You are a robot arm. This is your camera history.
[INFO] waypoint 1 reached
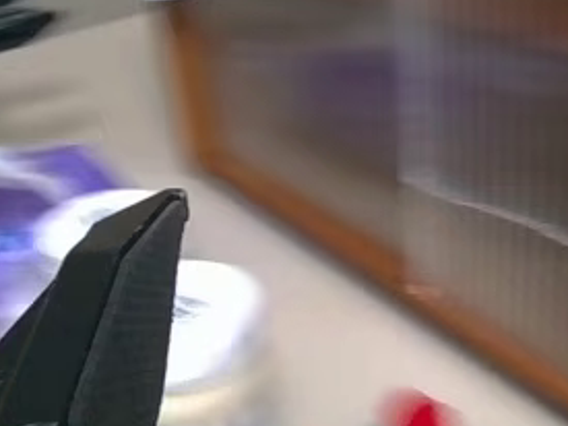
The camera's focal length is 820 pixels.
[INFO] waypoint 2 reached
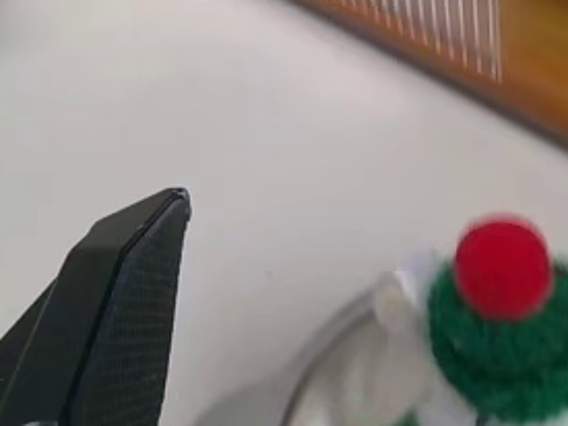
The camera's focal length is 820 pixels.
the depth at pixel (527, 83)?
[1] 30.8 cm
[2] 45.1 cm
[1]
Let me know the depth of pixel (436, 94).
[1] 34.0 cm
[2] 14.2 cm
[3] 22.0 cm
[1]
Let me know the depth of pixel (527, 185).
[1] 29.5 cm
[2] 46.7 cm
[1]
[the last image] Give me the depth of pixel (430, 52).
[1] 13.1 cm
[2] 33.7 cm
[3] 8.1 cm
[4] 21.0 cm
[2]
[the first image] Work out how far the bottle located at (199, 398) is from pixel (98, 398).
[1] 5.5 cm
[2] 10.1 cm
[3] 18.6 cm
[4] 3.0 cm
[3]
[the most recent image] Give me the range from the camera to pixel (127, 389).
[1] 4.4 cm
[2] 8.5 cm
[2]
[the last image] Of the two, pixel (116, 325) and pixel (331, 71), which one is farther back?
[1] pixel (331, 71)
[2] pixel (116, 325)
[1]
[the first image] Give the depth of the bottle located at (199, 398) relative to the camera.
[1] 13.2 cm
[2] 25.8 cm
[2]
